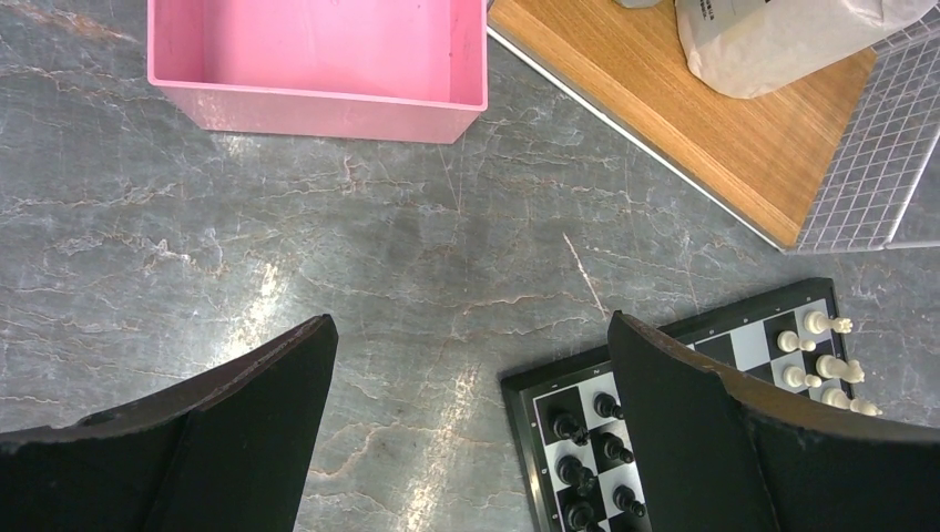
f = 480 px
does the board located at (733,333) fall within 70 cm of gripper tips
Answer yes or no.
Yes
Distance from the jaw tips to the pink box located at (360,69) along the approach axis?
Approx. 19.9 cm
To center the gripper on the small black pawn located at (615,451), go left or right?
Right
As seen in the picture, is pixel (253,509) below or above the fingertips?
Below
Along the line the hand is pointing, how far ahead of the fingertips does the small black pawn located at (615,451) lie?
Approx. 2.5 cm
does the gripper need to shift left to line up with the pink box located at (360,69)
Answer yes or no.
Yes
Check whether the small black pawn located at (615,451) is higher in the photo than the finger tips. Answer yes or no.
No
